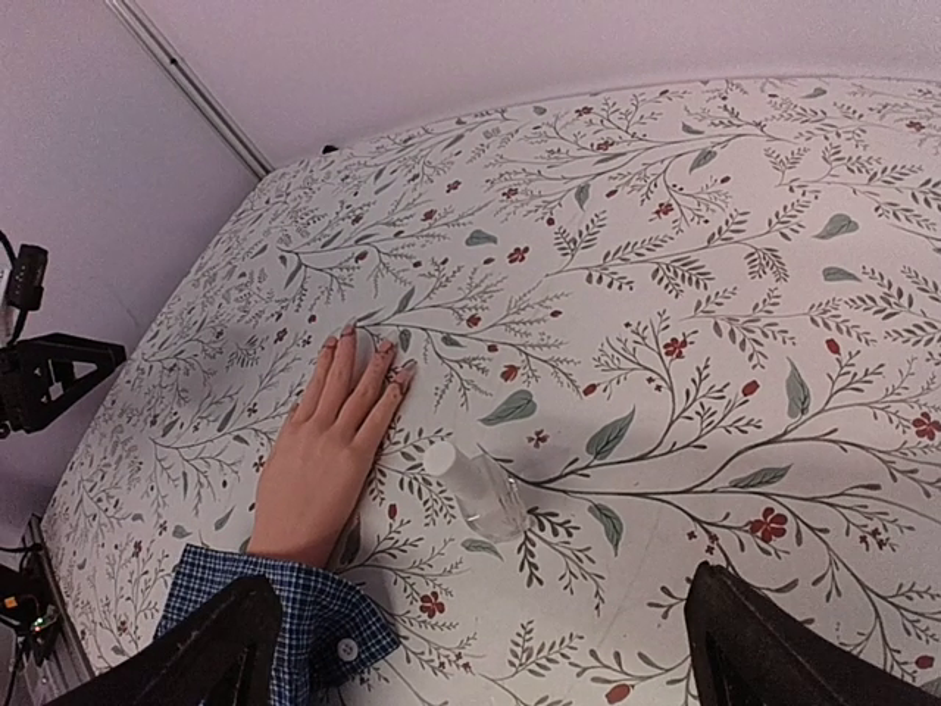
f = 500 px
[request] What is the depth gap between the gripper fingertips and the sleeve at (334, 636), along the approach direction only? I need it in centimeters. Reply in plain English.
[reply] For the fingertips to be even with the sleeve at (334, 636), the arm must advance 8.0 centimeters.
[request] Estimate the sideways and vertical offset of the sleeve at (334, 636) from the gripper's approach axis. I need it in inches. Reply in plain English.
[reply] Aligning the claw with the sleeve at (334, 636) in the end effector's frame takes 2.9 inches left and 5.7 inches down.
